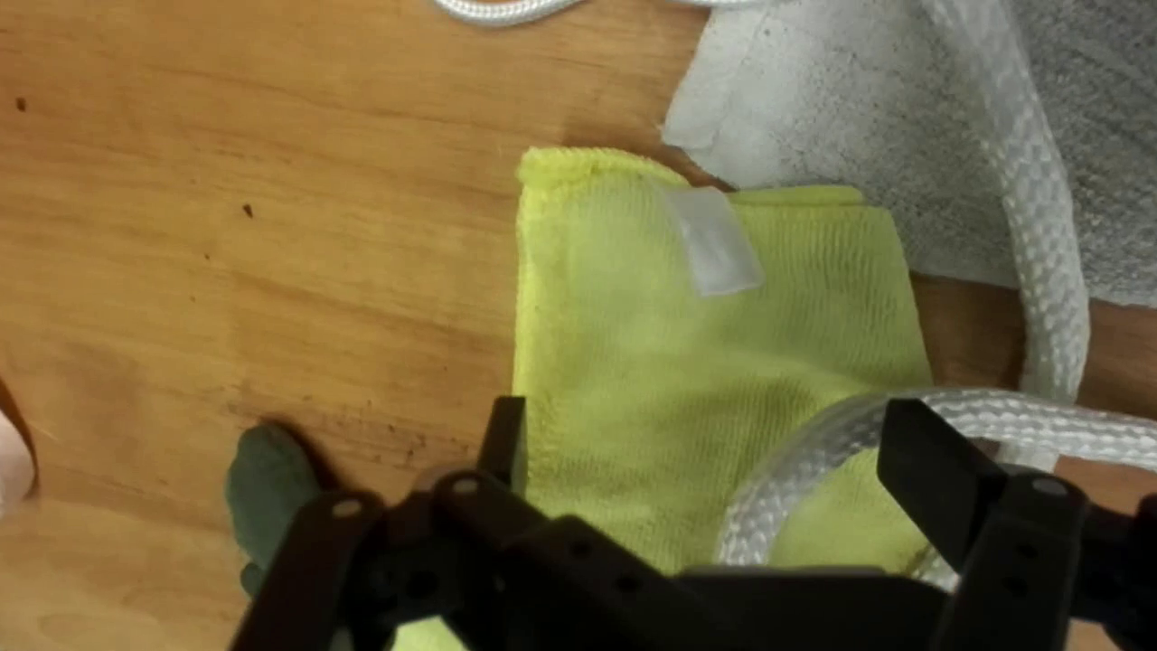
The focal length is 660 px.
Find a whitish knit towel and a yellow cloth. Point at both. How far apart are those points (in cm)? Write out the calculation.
Whitish knit towel: pixel (817, 102), depth: about 17.5 cm
Yellow cloth: pixel (672, 381), depth: about 19.4 cm
Offset in the image plane: about 8.3 cm
Depth offset = 19.4 - 17.5 = 1.9 cm
Distance = sqrt(offset in the image plane^2 + depth offset^2) = sqrt(8.3^2 + 1.9^2) = 8.5 cm
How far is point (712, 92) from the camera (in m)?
0.178
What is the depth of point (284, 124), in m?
0.216
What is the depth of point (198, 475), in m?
0.289
